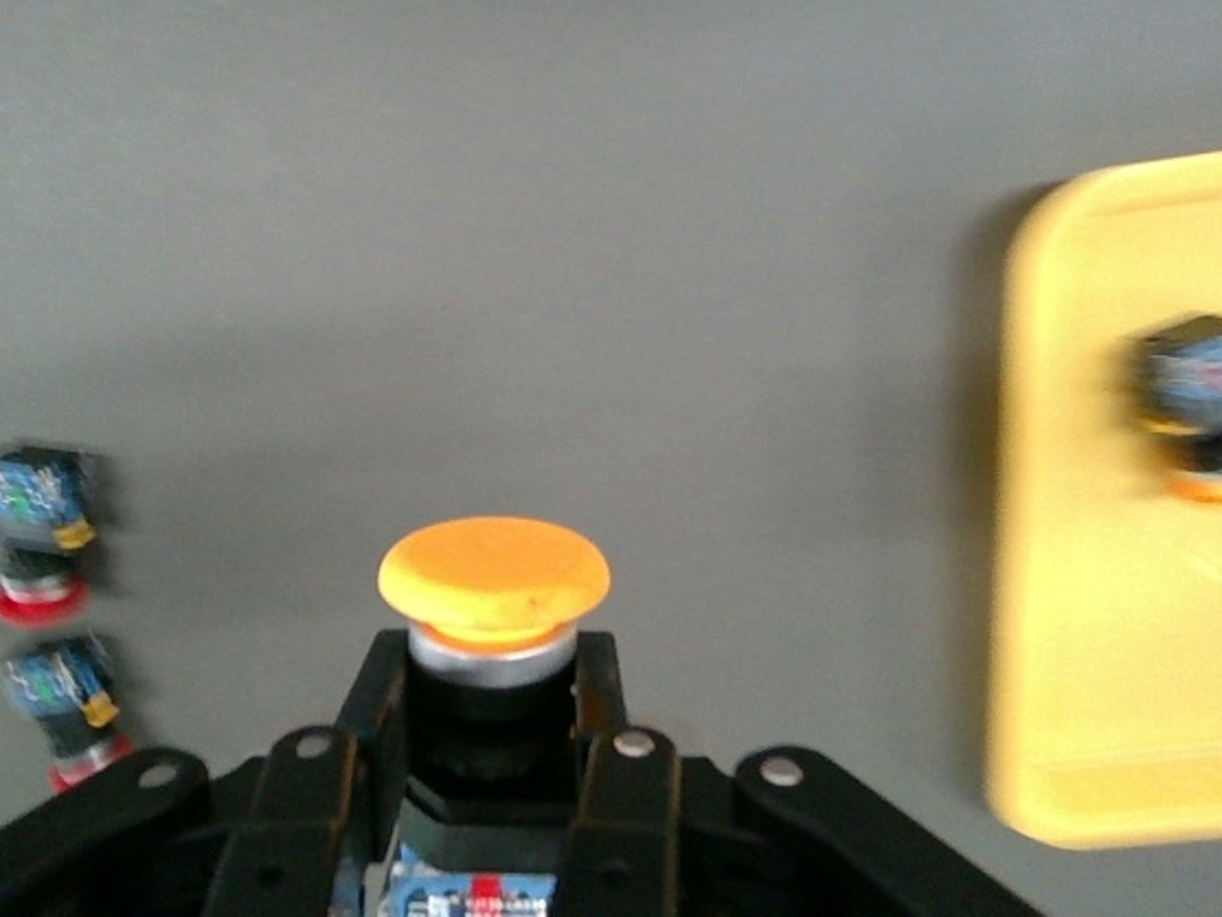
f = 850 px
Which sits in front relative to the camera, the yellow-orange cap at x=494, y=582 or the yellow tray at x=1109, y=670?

It's the yellow-orange cap.

